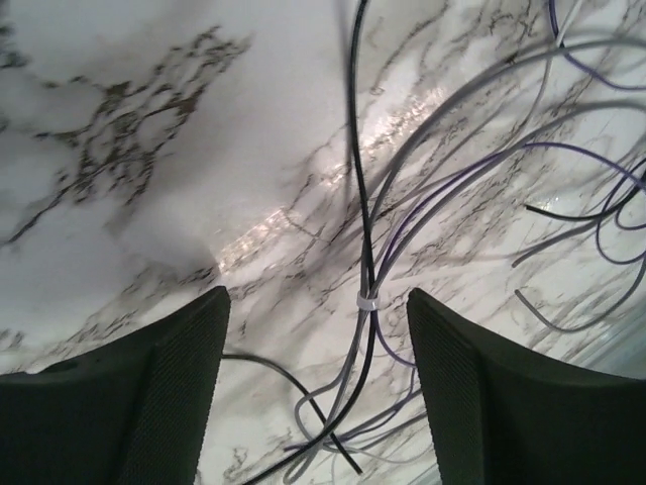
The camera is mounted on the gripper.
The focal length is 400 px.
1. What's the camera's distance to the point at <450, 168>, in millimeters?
174 mm
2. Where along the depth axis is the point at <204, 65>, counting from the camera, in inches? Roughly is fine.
4 in
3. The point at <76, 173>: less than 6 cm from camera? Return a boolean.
false
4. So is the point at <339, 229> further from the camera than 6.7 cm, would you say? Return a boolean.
true
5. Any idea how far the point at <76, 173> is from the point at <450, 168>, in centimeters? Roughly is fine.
14 cm
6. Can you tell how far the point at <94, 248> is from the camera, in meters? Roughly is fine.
0.13 m
